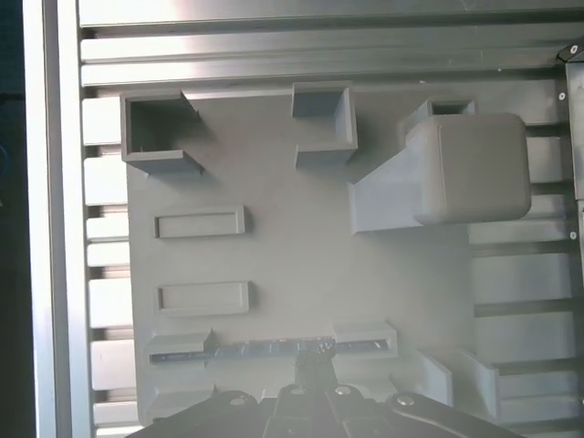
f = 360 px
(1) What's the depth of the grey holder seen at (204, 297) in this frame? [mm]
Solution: Roughly 219 millimeters.
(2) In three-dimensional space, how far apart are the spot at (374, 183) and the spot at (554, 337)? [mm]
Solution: Roughly 180 millimeters.
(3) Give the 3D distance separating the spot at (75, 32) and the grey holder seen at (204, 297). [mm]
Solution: Roughly 195 millimeters.
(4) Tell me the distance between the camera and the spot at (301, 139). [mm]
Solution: Roughly 230 millimeters.
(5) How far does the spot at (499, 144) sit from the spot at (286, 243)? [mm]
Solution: Roughly 150 millimeters.
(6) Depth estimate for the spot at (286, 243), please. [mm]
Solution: Roughly 228 millimeters.
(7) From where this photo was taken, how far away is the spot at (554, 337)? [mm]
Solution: Roughly 238 millimeters.
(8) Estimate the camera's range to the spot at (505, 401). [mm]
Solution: Roughly 237 millimeters.
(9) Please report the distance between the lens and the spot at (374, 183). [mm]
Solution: Roughly 168 millimeters.
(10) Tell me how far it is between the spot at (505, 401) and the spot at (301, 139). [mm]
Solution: Roughly 218 millimeters.
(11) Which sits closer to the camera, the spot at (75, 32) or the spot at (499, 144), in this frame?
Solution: The spot at (499, 144).
